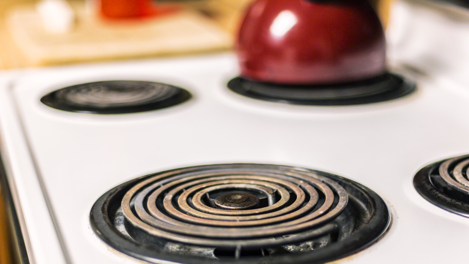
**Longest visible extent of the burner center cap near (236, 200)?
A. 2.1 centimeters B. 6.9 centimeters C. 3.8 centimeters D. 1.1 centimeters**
C.

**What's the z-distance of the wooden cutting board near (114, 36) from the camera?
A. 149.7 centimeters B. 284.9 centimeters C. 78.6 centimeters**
A.

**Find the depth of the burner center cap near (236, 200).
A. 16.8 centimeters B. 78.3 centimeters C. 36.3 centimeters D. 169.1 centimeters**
B.

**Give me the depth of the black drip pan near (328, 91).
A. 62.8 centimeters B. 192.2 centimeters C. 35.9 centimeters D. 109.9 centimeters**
D.

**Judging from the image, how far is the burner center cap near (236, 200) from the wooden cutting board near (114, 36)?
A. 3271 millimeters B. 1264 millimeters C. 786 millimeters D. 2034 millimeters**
C.

